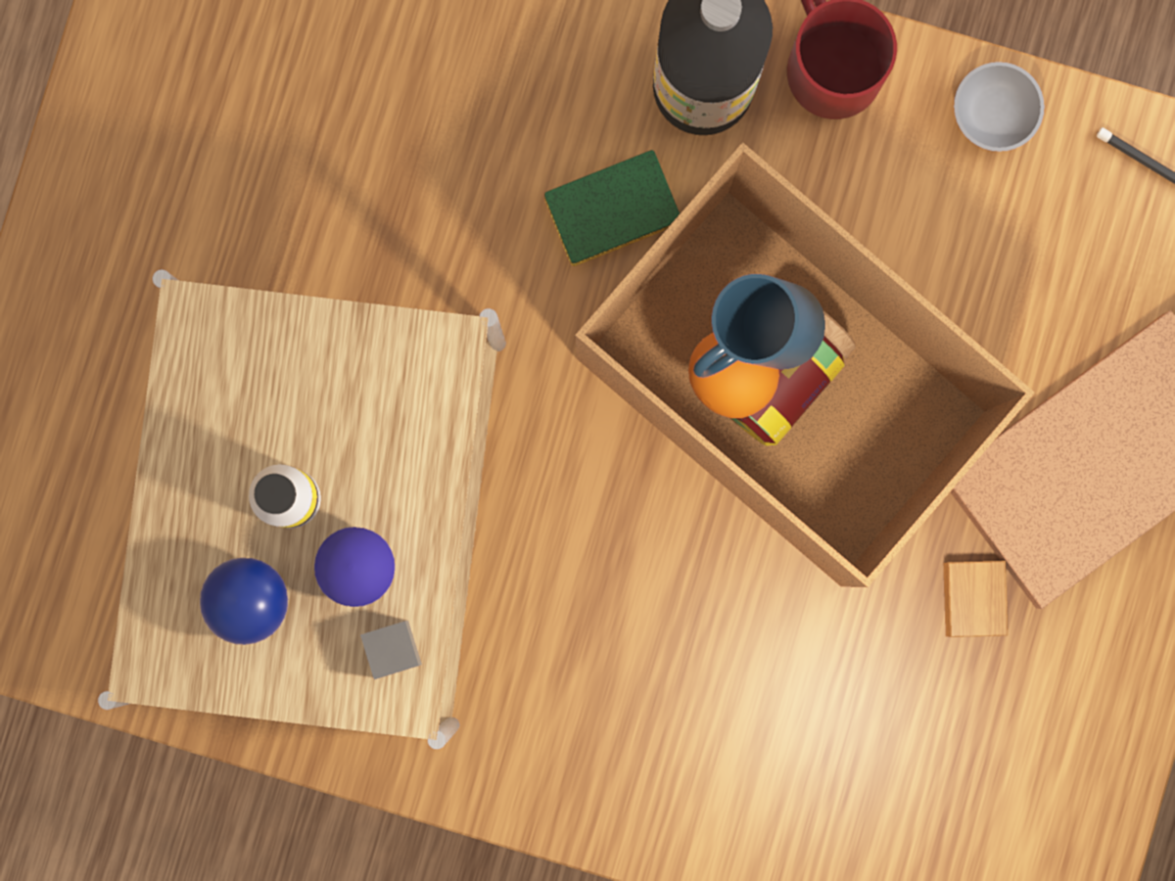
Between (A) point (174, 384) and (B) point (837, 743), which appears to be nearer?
(A) point (174, 384)

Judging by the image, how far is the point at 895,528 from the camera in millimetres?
2170

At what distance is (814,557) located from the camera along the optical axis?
86.75 inches

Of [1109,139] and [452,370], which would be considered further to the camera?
[1109,139]

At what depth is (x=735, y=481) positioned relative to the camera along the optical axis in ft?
6.964

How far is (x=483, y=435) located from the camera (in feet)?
7.445

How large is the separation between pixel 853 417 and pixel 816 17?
13.47 inches

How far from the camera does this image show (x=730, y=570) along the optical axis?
2.269m

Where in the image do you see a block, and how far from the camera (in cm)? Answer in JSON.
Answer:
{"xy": [975, 599], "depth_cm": 223.4}

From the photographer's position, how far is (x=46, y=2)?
3099 millimetres

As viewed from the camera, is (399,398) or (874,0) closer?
(399,398)

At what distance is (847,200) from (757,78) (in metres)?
0.193

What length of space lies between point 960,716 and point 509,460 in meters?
0.444

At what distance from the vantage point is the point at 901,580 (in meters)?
2.268

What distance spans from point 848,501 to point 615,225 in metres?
0.310

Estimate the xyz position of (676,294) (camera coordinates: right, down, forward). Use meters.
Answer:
(0.076, -0.126, 2.279)

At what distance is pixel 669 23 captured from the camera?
2.047 meters

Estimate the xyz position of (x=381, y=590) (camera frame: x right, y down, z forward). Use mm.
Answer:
(-156, 114, 2004)

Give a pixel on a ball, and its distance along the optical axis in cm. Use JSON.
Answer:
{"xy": [244, 601], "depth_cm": 198.1}
